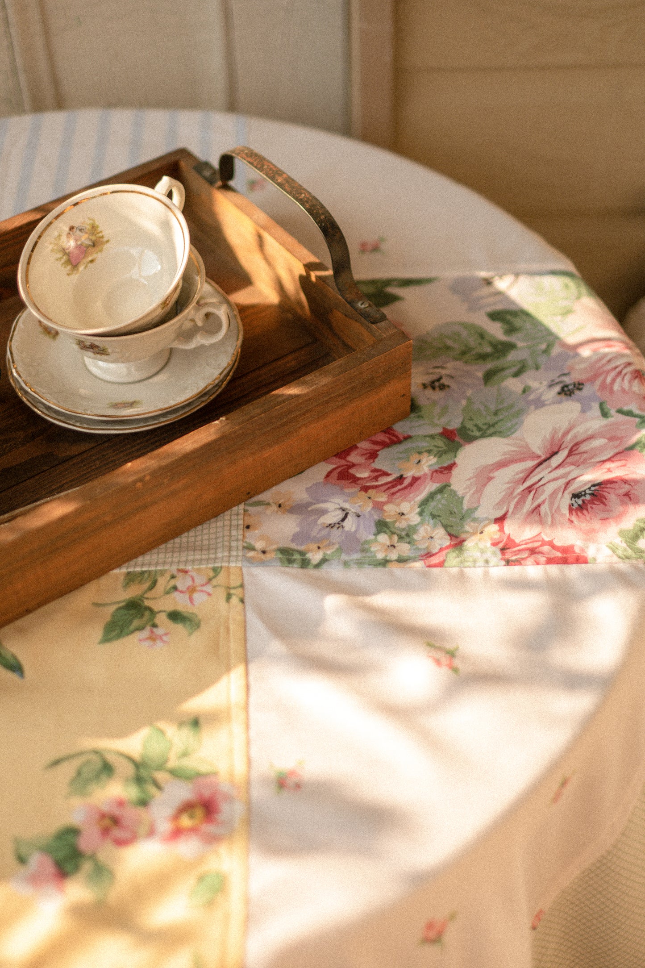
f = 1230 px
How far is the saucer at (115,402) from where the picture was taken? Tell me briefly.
The saucer at (115,402) sits 75.0 centimetres from the camera.

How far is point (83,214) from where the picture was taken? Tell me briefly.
Point (83,214) sits 79.7 centimetres from the camera.

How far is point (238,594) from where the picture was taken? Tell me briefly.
Point (238,594) sits 70.7 centimetres from the camera.

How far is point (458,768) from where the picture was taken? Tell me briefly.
Point (458,768) sits 63.0 centimetres from the camera.

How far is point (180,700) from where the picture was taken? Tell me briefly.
Point (180,700) sits 66.0 centimetres from the camera.

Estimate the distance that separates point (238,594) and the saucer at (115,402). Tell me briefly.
The straight-line distance between point (238,594) and the saucer at (115,402) is 14.3 centimetres.

